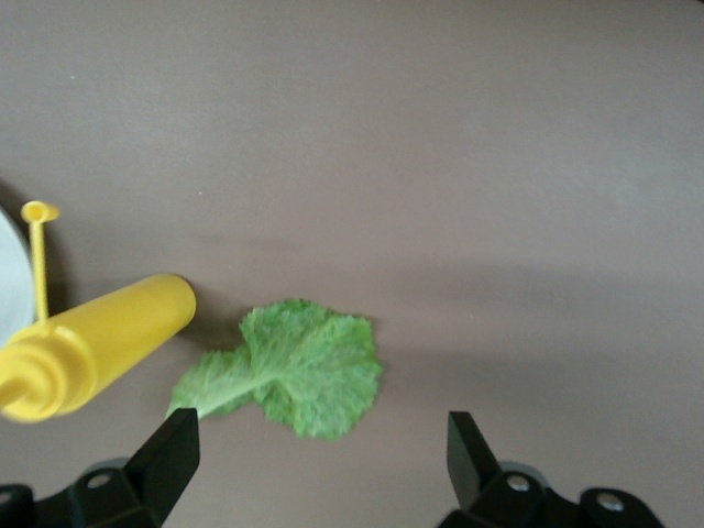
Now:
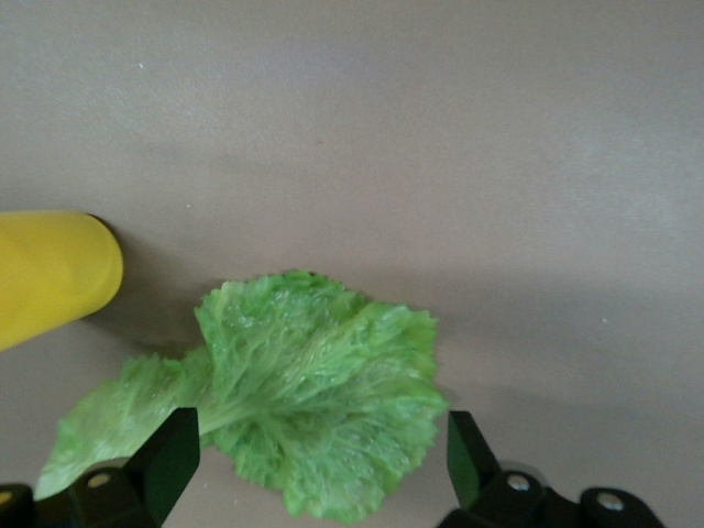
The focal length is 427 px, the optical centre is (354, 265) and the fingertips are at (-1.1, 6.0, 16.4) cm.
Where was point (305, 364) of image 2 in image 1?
[300, 350]
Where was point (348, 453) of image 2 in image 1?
[328, 400]
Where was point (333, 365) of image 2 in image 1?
[315, 350]
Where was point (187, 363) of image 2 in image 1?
[236, 353]
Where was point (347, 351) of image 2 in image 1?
[321, 342]
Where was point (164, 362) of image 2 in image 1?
[224, 353]
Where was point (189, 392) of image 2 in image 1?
[238, 369]
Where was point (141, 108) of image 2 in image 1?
[201, 215]
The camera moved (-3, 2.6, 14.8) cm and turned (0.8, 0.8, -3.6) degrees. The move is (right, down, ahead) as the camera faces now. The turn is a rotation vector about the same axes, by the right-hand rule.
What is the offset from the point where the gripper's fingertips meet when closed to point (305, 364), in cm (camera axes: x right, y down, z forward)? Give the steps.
Same point in image 1: (300, 350)
Lens distortion: small
Without the rotation = (300, 350) rotated by (-0.8, -0.8, 3.6) degrees = (288, 353)
Shift in x = 288 - 305 = -17 px
Pixels from centre = 288 - 354 = -66 px
Depth = (focal length · move right - pixels from centre · move ahead) / shift = (427 · (-3) - (-66) · 14.8) / (-17) = (-1281 - (-976.8)) / (-17) = -304.2 / (-17) = 17.9 cm
Right of the camera = (x - centre x) · depth / focal length = (305 - 354) · 17.9 / 427 = -2.1 cm
Down from the camera = (y - centre y) · depth / focal length = (364 - 265) · 17.9 / 427 = 4.2 cm
Offset = (right, down, depth) - fingertips = (-2.1, 4.2, 17.9) - (-1.1, 6.0, 16.4) = (-1.0, -1.8, 1.5) cm
Is that point where the fingertips would close? no
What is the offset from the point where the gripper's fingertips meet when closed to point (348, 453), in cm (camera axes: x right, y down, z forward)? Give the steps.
Same point in image 1: (328, 400)
Lens distortion: small
Without the rotation = (328, 400) rotated by (-0.8, -0.8, 3.6) degrees = (313, 405)
Shift in y = 405 - 453 = -48 px
Pixels from centre = 405 - 265 = 140 px
Depth = (focal length · move down - pixels from centre · move ahead) / shift = (427 · 2.6 - 140 · 14.8) / (-48) = (1110.2 - 2072) / (-48) = -961.8 / (-48) = 20.0 cm
Right of the camera = (x - centre x) · depth / focal length = (348 - 354) · 20.0 / 427 = -0.3 cm
Down from the camera = (y - centre y) · depth / focal length = (453 - 265) · 20.0 / 427 = 8.8 cm
Offset = (right, down, depth) - fingertips = (-0.3, 8.8, 20.0) - (-1.1, 6.0, 16.4) = (0.8, 2.8, 3.6) cm
Is that point where the fingertips would close? no
